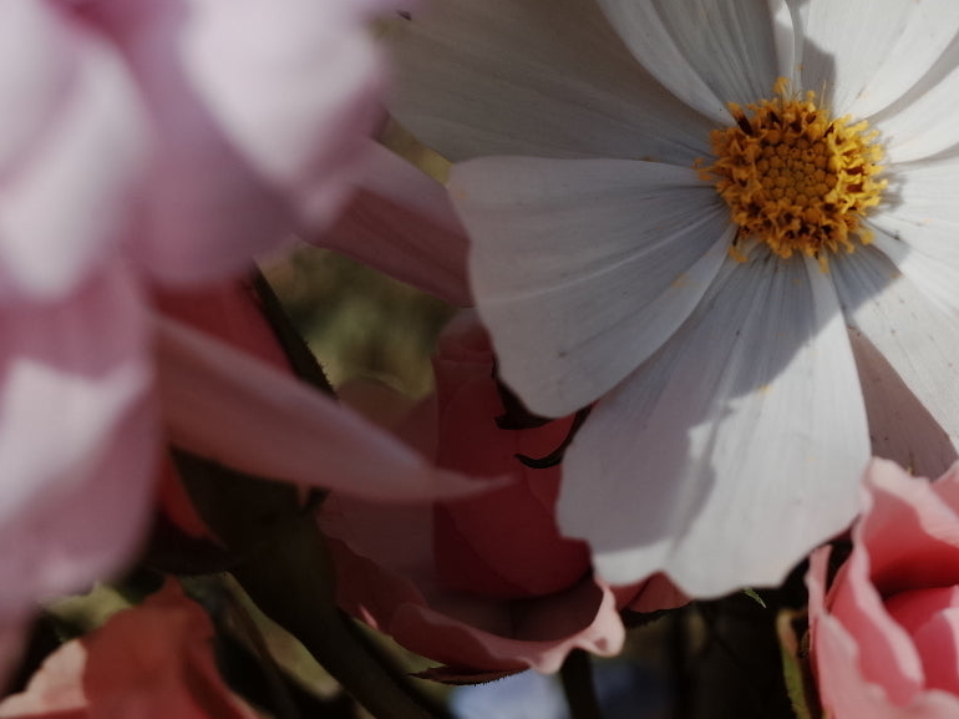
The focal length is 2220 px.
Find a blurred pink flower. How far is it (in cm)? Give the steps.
Location: (475, 541)
Opposite edges: (440, 340), (513, 668)
Span in pixels = √((513 - 440)² + (668 - 340)²) = 336 px
True span ≈ 3.2 cm
Distance = focal length · true span / span in pixels = 2220 · 3.2 / 336 = 21.1 cm
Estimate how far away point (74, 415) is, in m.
0.148
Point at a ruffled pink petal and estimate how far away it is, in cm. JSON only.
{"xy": [263, 45], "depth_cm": 14.4}
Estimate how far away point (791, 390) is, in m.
0.198
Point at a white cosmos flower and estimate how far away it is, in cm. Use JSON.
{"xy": [696, 209], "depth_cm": 21.6}
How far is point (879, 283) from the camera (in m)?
0.212
